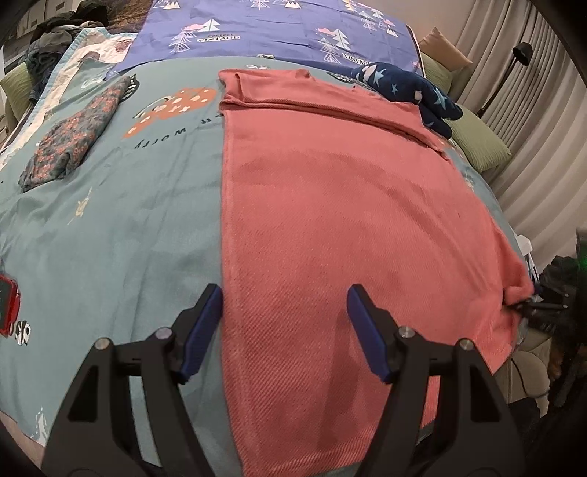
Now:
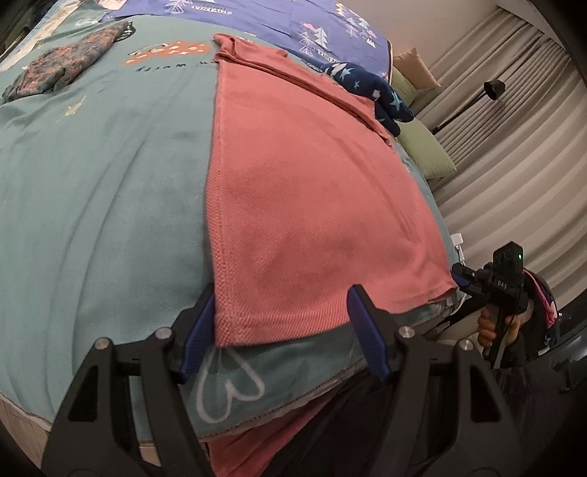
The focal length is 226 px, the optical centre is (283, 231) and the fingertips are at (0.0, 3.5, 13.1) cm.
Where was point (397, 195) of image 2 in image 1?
[467, 242]
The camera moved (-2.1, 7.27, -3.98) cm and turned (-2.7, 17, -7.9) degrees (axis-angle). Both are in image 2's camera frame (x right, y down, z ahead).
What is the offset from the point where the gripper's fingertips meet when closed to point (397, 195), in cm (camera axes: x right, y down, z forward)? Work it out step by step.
In image 1: (467, 242)
Lens distortion: too large to triangulate
Estimated depth ≈ 27.5 cm
Right of the camera ≈ 15.5 cm
Down from the camera ≈ -4.8 cm
From the fingertips = (right, down, depth) − fingertips = (15.5, -4.8, 27.5) − (0.0, 3.5, 13.1) = (15.5, -8.3, 14.4) cm
Between the fingers? no
